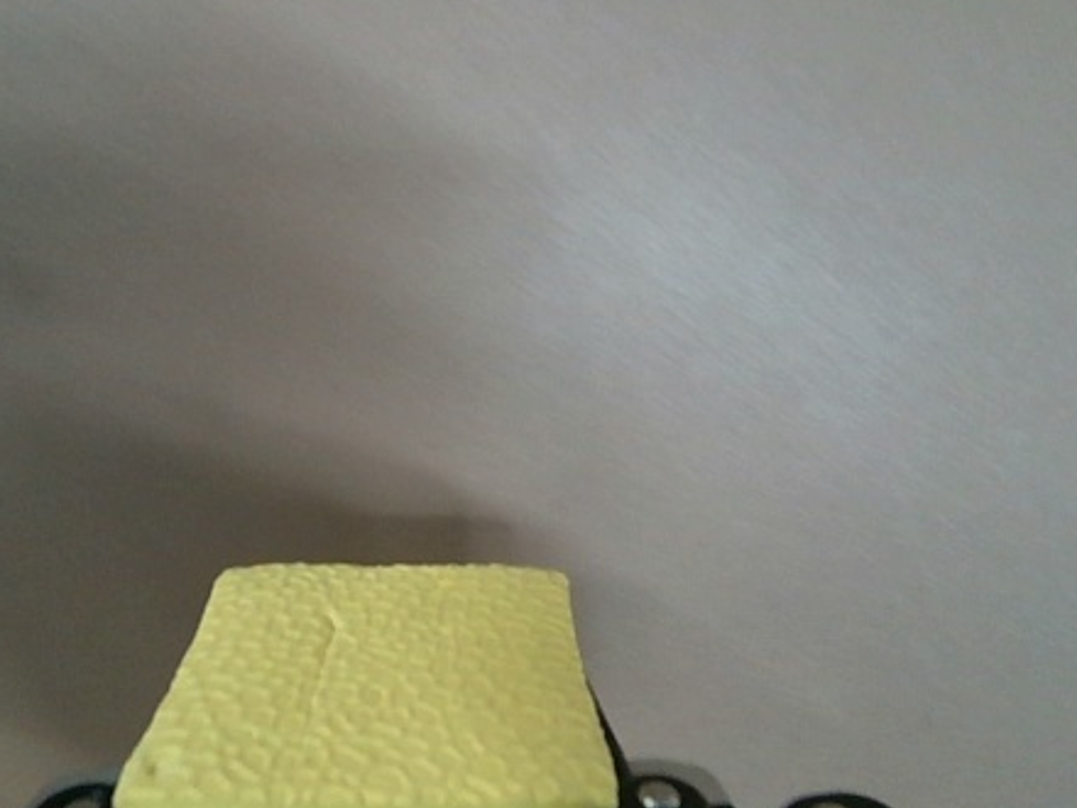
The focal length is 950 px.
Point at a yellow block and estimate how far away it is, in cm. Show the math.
Pixel: (368, 760)
Endpoints: (135, 754), (608, 754)
Size in pixels = 608 - 135 = 473 px
Real size: about 5.8 cm
Depth = focal length * real size / size in pixels = 950 * 5.8 / 473 = 11.6 cm
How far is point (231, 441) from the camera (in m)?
0.178
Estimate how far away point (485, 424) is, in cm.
18.0
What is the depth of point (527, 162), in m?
0.172
